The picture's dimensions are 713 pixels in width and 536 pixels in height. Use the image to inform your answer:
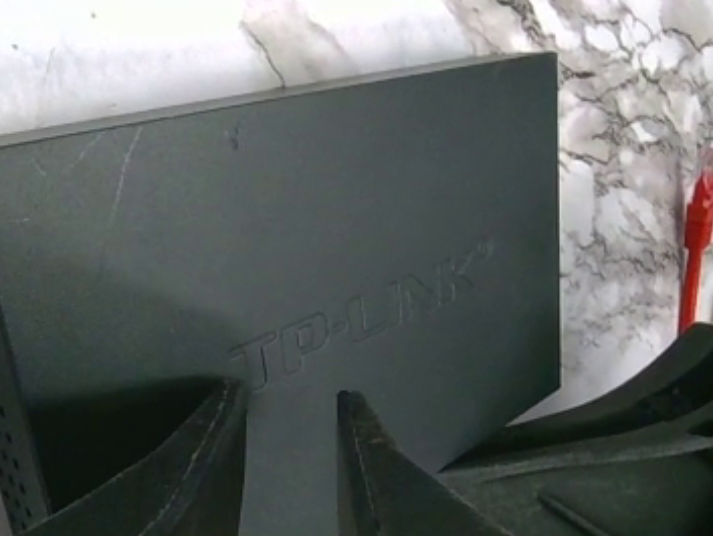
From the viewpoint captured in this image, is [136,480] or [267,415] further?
[267,415]

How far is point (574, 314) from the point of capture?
0.29m

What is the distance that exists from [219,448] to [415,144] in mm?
89

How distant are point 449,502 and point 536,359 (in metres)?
0.15

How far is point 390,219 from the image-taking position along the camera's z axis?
177 millimetres

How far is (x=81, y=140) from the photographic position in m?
0.12

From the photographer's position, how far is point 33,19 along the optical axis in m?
0.14

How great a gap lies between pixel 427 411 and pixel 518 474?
2.9 centimetres

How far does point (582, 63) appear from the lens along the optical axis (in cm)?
27.5

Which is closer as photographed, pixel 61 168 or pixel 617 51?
pixel 61 168

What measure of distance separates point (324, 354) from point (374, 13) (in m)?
0.09

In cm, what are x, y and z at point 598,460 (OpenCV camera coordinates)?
(6.1, 4.8, 19.8)

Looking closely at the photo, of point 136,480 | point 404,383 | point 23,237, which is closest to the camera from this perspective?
point 136,480

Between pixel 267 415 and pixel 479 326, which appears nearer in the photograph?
pixel 267 415

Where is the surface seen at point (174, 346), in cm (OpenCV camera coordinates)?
(-3.2, 1.4, 14.0)

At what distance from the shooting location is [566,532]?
0.620 ft

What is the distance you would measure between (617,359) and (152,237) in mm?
241

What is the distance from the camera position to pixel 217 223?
0.470 feet

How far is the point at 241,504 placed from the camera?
15.2 centimetres

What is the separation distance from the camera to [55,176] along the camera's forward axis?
0.394 ft

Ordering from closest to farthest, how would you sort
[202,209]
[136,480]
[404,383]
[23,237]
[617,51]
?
[136,480], [23,237], [202,209], [404,383], [617,51]

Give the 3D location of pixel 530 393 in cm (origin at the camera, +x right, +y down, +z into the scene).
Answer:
(5.0, 3.7, 23.1)

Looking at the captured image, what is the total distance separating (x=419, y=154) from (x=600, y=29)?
0.13m
